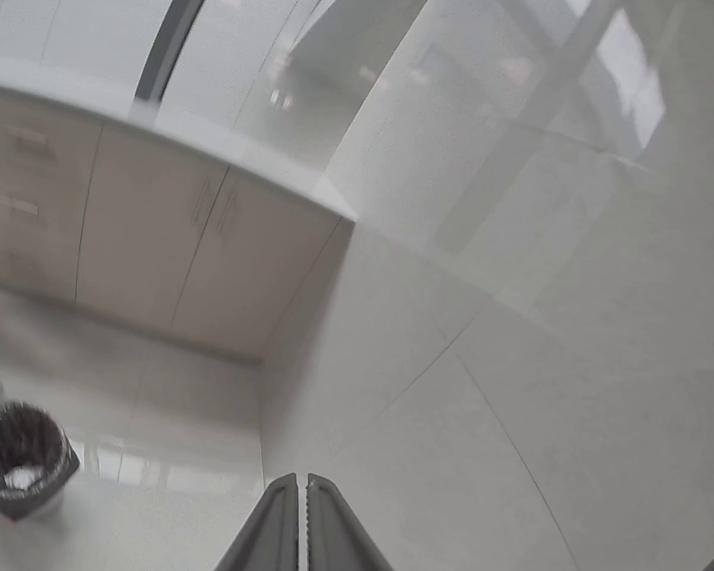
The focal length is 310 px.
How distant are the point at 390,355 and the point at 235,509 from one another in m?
0.70

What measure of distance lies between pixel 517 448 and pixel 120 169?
42.42 inches

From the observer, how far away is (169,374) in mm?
996

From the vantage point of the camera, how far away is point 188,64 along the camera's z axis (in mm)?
973

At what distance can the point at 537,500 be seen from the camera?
1.048 feet

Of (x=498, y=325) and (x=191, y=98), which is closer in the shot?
(x=498, y=325)

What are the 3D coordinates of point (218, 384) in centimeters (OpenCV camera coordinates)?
(-54.8, 39.6, 111.3)

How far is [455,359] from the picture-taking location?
516 millimetres

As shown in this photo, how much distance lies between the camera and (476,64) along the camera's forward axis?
71.8cm

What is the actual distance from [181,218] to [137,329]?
56.3 centimetres

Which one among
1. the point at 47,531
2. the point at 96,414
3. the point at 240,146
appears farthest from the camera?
the point at 240,146

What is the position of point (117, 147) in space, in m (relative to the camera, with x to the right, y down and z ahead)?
(-0.629, -0.400, 0.646)

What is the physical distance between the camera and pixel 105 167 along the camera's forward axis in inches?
25.96

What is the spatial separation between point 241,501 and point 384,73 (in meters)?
1.73

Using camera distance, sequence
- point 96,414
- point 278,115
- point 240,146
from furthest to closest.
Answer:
point 278,115 > point 240,146 > point 96,414

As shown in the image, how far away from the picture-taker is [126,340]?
0.98 metres

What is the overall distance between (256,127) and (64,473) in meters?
1.37

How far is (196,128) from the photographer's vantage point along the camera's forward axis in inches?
35.42

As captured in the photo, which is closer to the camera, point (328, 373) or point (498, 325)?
point (498, 325)

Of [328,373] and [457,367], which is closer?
[457,367]

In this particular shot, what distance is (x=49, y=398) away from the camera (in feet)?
2.01

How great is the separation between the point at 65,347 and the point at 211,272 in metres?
0.63

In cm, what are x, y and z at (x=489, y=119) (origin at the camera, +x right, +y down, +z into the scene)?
(29.9, -36.2, 63.4)
